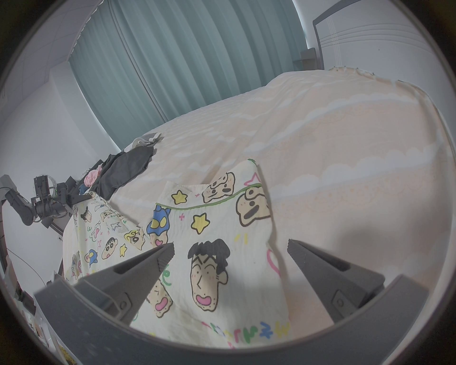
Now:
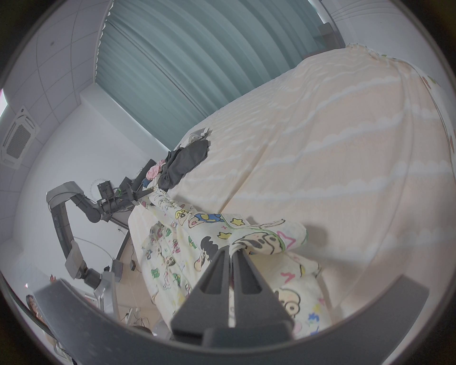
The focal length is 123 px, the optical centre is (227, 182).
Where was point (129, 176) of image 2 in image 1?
[74, 177]
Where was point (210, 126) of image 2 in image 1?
[163, 132]
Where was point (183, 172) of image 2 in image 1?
[115, 185]
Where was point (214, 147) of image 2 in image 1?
[157, 157]
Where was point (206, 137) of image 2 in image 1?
[155, 144]
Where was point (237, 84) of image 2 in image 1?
[204, 93]
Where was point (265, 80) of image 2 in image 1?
[234, 95]
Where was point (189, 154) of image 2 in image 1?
[126, 162]
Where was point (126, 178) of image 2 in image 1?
[70, 178]
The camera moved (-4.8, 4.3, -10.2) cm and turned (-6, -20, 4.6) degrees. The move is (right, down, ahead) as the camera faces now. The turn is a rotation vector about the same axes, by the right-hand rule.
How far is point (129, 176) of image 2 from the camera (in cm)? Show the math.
Same point in image 1: (74, 177)
Lens distortion: too large to triangulate
Depth by eye ≈ 224.5 cm
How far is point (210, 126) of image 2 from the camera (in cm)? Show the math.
Same point in image 1: (163, 132)
Lens distortion: too large to triangulate
Depth by eye ≈ 92.7 cm
